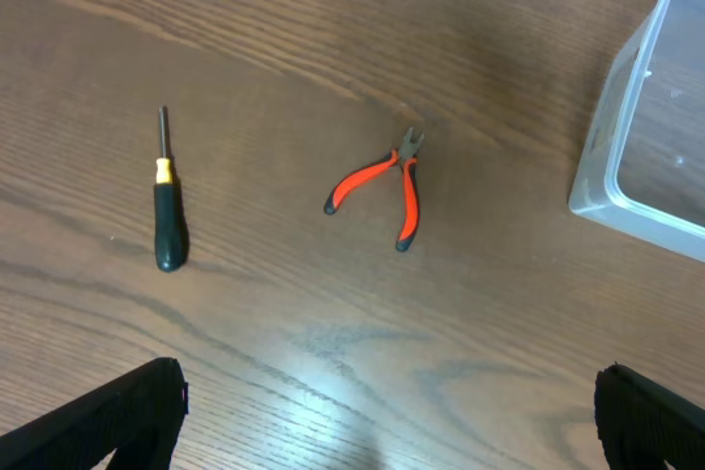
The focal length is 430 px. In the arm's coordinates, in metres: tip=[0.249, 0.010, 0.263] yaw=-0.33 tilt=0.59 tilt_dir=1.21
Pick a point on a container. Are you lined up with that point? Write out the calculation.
Container: at (692, 178)
Where the gripper would land: (383, 316)
Error right in the image ≈ 0.279 m
Error up in the image ≈ 0.125 m
Image right, in the arm's axes = (cos(yaw), sin(yaw)) = (cos(-0.33), sin(-0.33)) = (0.946, -0.324)
Image up, in the arm's axes = (-sin(yaw), cos(yaw)) = (0.324, 0.946)
Move = error right * image right + error up * image up = 0.279 * (0.946, -0.324) + 0.125 * (0.324, 0.946) = (0.304, 0.028) m
New position = tip + move = (0.249, 0.010) + (0.304, 0.028) = (0.553, 0.038) m
Length of the move = sqrt(0.304^2 + 0.028^2) = 0.305 m
Lined up (within 0.02 m)? 0.305 >= 0.02, so no
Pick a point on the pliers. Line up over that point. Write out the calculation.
Pliers: at (402, 156)
Where the gripper would land: (383, 316)
Error right in the image ≈ 0.016 m
Error up in the image ≈ 0.141 m
Image right, in the arm's axes = (cos(yaw), sin(yaw)) = (cos(-0.33), sin(-0.33)) = (0.946, -0.324)
Image up, in the arm's axes = (-sin(yaw), cos(yaw)) = (0.324, 0.946)
Move = error right * image right + error up * image up = 0.016 * (0.946, -0.324) + 0.141 * (0.324, 0.946) = (0.061, 0.128) m
New position = tip + move = (0.249, 0.010) + (0.061, 0.128) = (0.310, 0.138) m
Length of the move = sqrt(0.061^2 + 0.128^2) = 0.142 m
Already lined up (within 0.02 m)? 0.142 >= 0.02, so no
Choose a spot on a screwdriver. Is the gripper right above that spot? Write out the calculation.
Screwdriver: at (170, 222)
Where the gripper would land: (383, 316)
Error right in the image ≈ -0.182 m
Error up in the image ≈ 0.079 m
Image right, in the arm's axes = (cos(yaw), sin(yaw)) = (cos(-0.33), sin(-0.33)) = (0.946, -0.324)
Image up, in the arm's axes = (-sin(yaw), cos(yaw)) = (0.324, 0.946)
Move = error right * image right + error up * image up = -0.182 * (0.946, -0.324) + 0.079 * (0.324, 0.946) = (-0.147, 0.134) m
New position = tip + move = (0.249, 0.010) + (-0.147, 0.134) = (0.102, 0.144) m
Length of the move = sqrt((-0.147)^2 + 0.134^2) = 0.199 m
Lined up (within 0.02 m)? 0.199 >= 0.02, so no
